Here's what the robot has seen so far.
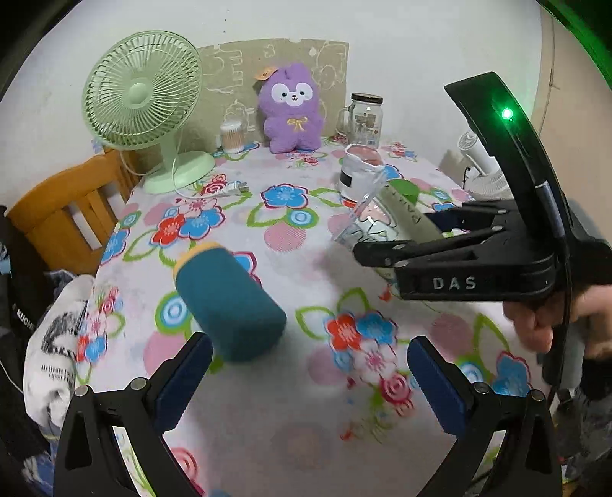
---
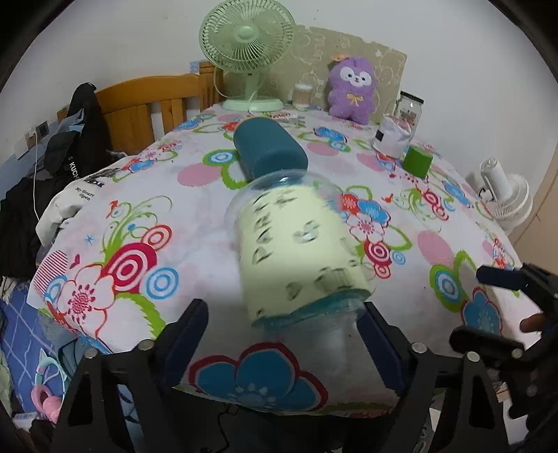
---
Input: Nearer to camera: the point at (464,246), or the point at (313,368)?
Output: The point at (313,368), it seems.
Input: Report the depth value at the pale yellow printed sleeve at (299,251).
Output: Maybe 0.093 metres.
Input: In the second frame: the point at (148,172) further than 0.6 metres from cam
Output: no
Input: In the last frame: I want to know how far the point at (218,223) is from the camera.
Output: Estimated at 0.185 metres.
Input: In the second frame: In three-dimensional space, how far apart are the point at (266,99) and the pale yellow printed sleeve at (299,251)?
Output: Straight line: 0.586 metres.
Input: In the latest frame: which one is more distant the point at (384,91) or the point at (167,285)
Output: My answer is the point at (384,91).
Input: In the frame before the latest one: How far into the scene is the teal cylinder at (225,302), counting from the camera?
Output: That's 0.173 metres.
